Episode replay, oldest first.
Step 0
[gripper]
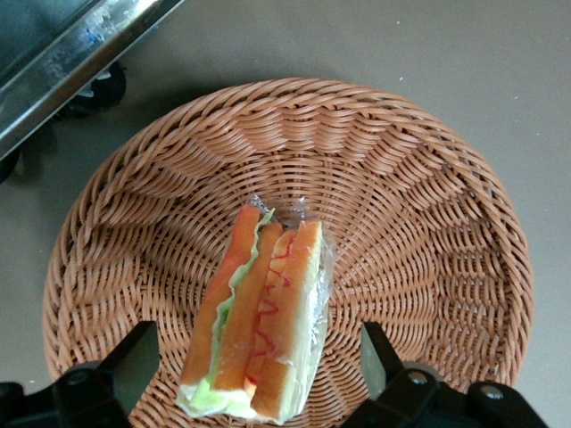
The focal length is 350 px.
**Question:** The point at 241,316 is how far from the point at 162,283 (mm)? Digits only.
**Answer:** 105

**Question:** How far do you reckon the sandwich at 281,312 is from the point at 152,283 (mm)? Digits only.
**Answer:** 122

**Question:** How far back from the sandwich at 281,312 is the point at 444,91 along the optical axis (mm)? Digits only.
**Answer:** 92

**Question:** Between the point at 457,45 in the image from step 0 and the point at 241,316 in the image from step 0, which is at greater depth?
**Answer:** point at 457,45 in the image from step 0

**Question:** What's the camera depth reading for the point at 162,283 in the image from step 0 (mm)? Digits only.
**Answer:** 234

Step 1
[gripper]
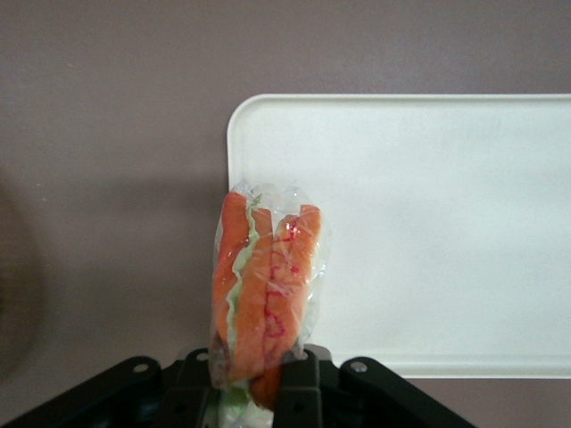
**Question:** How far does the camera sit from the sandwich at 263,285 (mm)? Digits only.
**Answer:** 129

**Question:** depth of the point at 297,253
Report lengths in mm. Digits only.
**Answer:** 146

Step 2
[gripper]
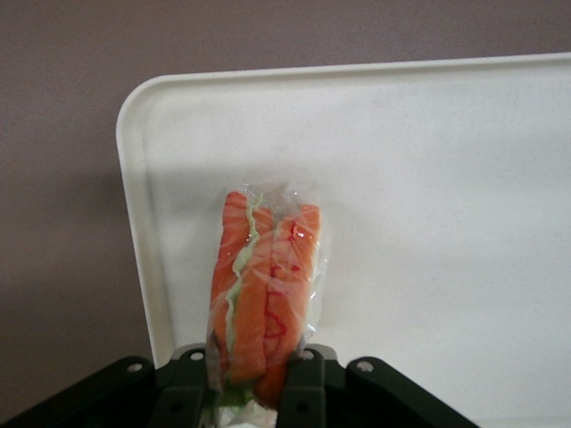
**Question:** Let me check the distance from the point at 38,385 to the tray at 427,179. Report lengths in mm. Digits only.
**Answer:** 305

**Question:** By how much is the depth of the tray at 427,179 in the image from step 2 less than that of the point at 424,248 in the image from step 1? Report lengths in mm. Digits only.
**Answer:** 107

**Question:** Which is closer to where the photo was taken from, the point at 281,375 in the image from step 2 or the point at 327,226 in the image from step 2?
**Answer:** point at 281,375 in the image from step 2

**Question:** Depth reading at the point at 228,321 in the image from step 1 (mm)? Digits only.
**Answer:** 120

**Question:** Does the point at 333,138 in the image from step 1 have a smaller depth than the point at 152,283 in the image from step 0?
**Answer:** No.

